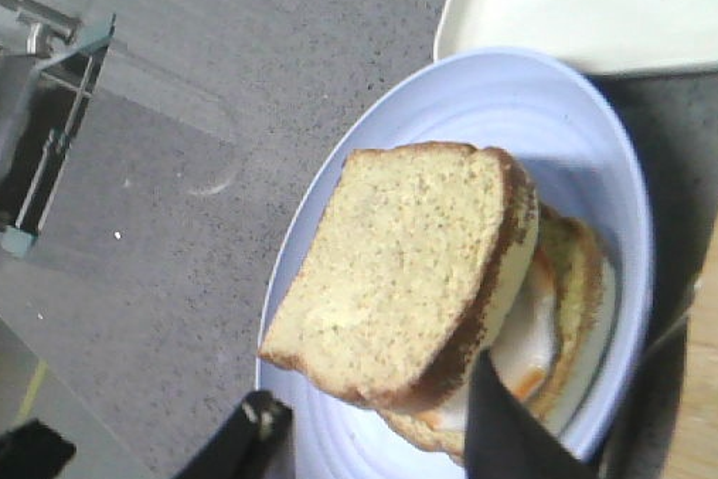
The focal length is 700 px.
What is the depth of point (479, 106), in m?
0.325
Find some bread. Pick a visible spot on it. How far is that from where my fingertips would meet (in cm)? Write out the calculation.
Where the fingertips would meet: at (378, 437), depth ≈ 11.7 cm
Bread: at (404, 286), depth ≈ 25.3 cm
Ahead = object depth − fingertip depth = 25.3 − 11.7 = 13.6 cm
Right of the fingertips ≈ 1.3 cm
Down from the fingertips ≈ -1.7 cm
Total distance = √(ahead² + right² + down²) = √(13.6² + 1.3² + (-1.7)²) = 13.8 cm
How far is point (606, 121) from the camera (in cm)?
24.5
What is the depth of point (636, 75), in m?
0.273
